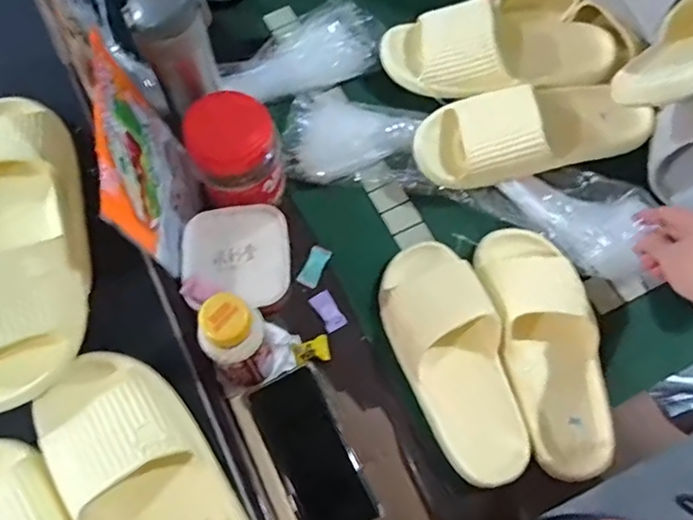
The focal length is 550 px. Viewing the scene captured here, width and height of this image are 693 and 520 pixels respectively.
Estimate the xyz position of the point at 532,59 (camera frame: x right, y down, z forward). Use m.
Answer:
(0.238, -0.258, 0.729)

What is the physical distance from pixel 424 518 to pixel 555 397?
6.79 inches

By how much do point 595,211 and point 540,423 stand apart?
241 mm

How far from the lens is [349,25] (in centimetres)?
71.8

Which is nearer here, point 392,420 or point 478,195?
point 392,420

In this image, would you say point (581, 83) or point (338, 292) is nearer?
point (338, 292)

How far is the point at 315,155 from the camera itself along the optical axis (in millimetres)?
652

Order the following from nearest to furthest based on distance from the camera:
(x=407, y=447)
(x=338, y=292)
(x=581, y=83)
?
(x=407, y=447) → (x=338, y=292) → (x=581, y=83)

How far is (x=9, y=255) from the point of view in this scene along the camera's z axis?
0.428m

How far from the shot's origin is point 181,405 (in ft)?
1.507

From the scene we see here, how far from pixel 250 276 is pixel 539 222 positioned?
0.325 metres

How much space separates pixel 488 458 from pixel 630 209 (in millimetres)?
305

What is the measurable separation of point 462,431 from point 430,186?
26.9 cm

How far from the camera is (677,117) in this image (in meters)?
0.604

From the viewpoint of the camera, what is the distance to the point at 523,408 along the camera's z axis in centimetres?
55.2

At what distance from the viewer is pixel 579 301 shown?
0.576 m

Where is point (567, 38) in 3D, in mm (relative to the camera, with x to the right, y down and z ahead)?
(267, -270, 694)

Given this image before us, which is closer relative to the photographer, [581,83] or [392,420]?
[392,420]

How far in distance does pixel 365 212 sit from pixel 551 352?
0.802ft

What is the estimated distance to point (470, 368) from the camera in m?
0.565

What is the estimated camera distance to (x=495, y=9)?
0.657 metres

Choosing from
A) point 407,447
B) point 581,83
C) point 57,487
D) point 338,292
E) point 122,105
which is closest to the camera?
point 57,487

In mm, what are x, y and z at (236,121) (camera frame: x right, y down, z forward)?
(-110, -138, 547)
